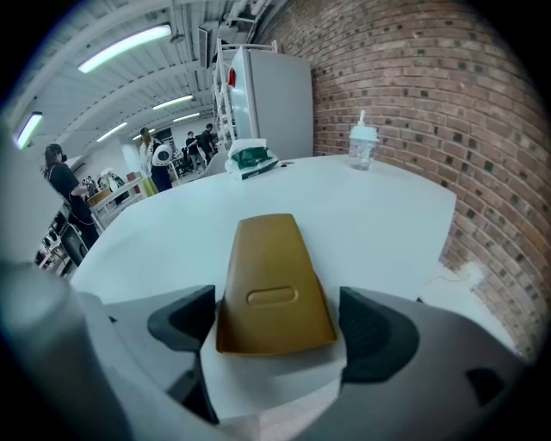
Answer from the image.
Roughly how far is the green-and-white packet at x=250, y=159 from point x=331, y=156 in the actual scene? In meters, please. Just the number. Not visible? Then just say "missing".
0.482
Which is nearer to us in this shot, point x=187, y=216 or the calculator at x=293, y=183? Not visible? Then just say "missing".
missing
